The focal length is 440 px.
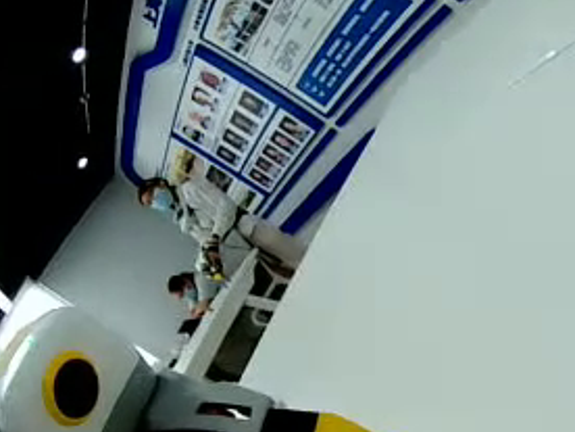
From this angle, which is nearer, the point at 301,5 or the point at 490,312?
the point at 490,312

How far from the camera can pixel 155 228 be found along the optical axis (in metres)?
4.387

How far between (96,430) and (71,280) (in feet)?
14.311

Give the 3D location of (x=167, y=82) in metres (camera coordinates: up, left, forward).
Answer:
(1.048, 0.918, 3.191)

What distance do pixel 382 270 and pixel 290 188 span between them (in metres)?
3.206

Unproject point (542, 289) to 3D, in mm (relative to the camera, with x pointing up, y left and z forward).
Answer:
(-29, -116, 175)

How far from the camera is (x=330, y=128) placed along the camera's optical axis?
9.626ft

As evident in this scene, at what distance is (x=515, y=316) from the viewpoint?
18.1cm

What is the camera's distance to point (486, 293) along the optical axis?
21.5cm

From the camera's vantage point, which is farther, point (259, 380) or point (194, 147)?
point (194, 147)

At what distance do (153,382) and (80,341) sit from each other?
1.88 inches

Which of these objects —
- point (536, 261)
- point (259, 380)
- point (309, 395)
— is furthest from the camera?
point (259, 380)

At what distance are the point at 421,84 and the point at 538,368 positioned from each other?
0.801 meters

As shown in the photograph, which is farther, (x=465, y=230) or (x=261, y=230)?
(x=261, y=230)

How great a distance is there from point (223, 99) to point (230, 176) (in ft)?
2.727

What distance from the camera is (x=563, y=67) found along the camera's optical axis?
0.995 feet

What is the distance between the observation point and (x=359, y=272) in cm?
44.0

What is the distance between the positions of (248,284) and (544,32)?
1.789m

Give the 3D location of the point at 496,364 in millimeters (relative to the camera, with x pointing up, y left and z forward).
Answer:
(-63, -93, 171)

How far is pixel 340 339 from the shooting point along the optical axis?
370mm

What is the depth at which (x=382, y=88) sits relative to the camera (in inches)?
98.97

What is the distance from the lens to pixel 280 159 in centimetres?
336.5

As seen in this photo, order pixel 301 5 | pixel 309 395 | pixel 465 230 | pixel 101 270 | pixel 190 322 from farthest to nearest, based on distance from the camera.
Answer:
pixel 101 270 → pixel 190 322 → pixel 301 5 → pixel 309 395 → pixel 465 230
